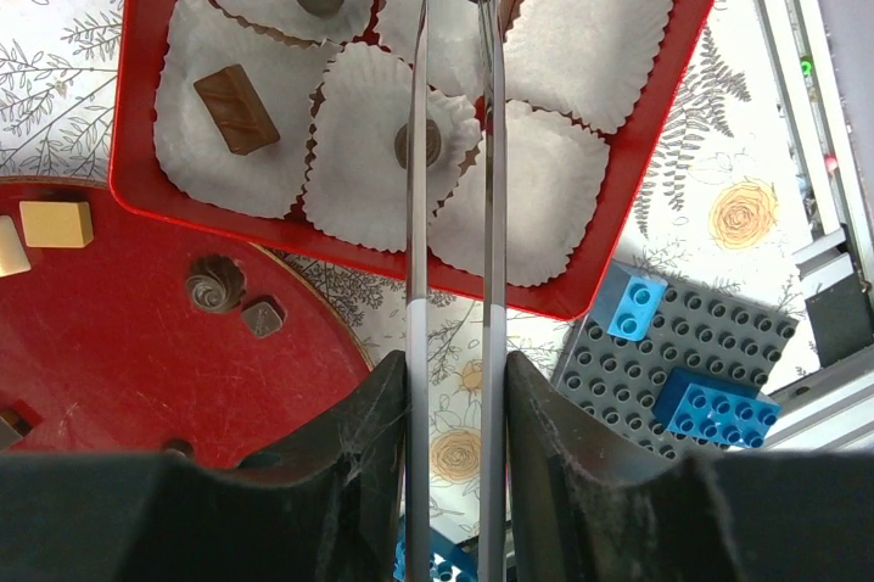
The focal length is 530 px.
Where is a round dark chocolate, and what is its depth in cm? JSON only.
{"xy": [216, 285], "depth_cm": 25.3}
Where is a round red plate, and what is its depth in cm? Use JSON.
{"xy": [79, 343], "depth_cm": 27.1}
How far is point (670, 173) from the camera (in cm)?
27.9
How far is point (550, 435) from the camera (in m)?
0.086
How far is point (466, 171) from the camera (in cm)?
24.4
